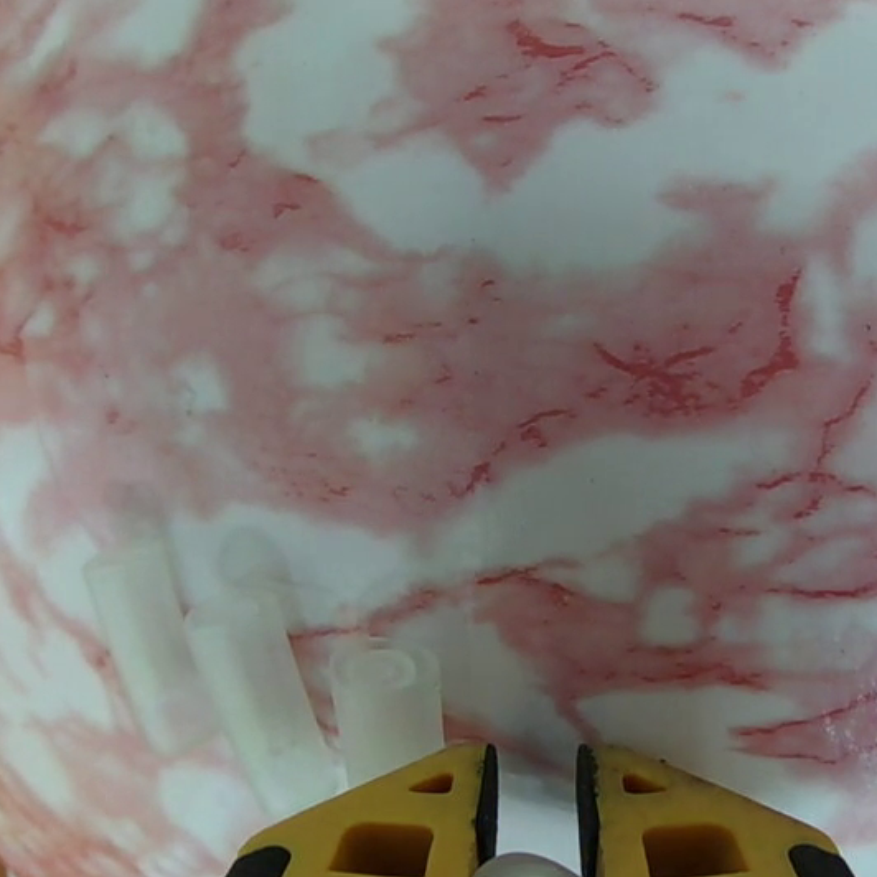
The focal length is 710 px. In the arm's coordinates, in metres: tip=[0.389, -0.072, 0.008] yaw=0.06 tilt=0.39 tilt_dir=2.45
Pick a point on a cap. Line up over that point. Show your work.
Cap: pixel (234, 632)
Where the gripper would land: (560, 761)
Offset right in the image ≈ -0.051 m
Offset up in the image ≈ 0.015 m
Image right, in the arm's axes = (cos(yaw), sin(yaw)) = (cos(0.06), sin(0.06)) = (0.998, 0.060)
Image up, in the arm's axes = (-sin(yaw), cos(yaw)) = (-0.060, 0.998)
Move = offset right * image right + offset up * image up = -0.051 * (0.998, 0.060) + 0.015 * (-0.060, 0.998) = (-0.052, 0.012) m
Goal = tip + move = (0.389, -0.072) + (-0.052, 0.012) = (0.337, -0.060) m
Distance to move = sqrt((-0.052)^2 + 0.012^2) = 0.053 m
Already lined up (within 0.02 m)? 0.053 >= 0.02, so no
